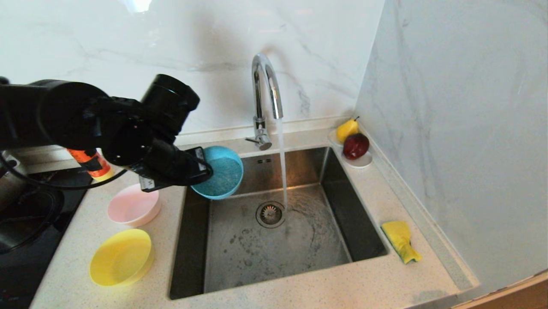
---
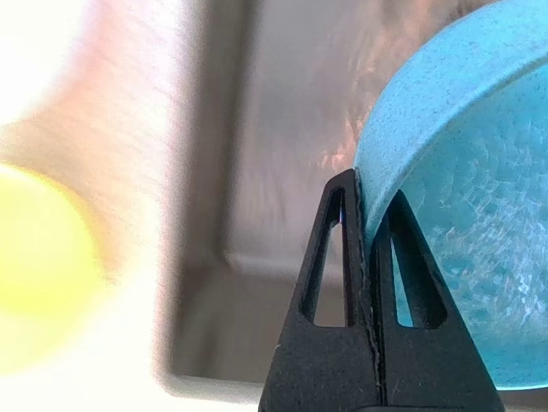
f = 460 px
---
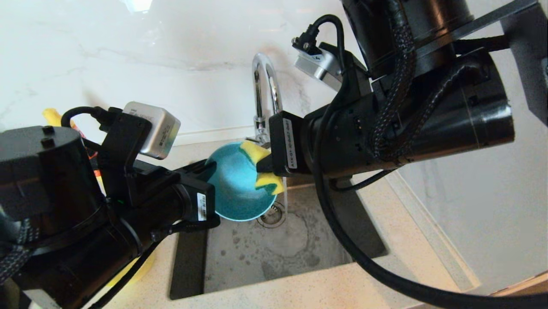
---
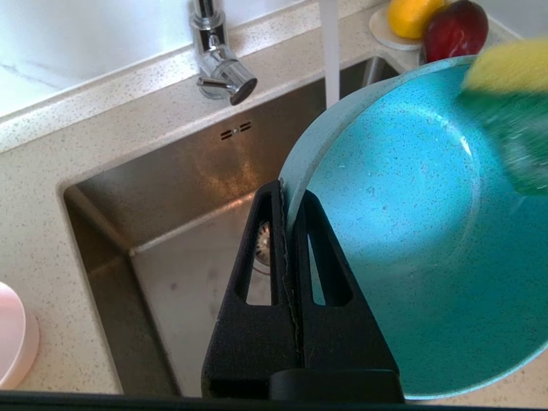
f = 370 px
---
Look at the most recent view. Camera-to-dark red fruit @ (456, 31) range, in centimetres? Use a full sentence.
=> The dark red fruit @ (456, 31) sits 45.8 cm from the camera.
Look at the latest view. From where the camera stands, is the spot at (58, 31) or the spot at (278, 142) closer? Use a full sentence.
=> Out of the spot at (58, 31) and the spot at (278, 142), closest to the camera is the spot at (58, 31).
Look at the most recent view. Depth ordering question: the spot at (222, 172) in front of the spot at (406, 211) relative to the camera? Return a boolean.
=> False
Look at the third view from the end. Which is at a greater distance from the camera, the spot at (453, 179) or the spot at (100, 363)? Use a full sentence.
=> Between the spot at (453, 179) and the spot at (100, 363), the object deeper in the scene is the spot at (100, 363).
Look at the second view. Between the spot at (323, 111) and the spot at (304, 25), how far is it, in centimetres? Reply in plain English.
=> Straight-line distance, the spot at (304, 25) to the spot at (323, 111): 8.9 cm.
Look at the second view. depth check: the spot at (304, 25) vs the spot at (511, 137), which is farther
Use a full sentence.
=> Between the spot at (304, 25) and the spot at (511, 137), the one lying at greater depth is the spot at (304, 25).
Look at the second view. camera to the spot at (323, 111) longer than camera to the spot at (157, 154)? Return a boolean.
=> True
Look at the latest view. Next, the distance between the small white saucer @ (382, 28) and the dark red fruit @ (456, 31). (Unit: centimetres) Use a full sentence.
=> The small white saucer @ (382, 28) and the dark red fruit @ (456, 31) are 11.4 cm apart.
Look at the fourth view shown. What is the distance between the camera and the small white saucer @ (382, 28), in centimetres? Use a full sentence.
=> In camera coordinates, the small white saucer @ (382, 28) has a depth of 54.1 cm.
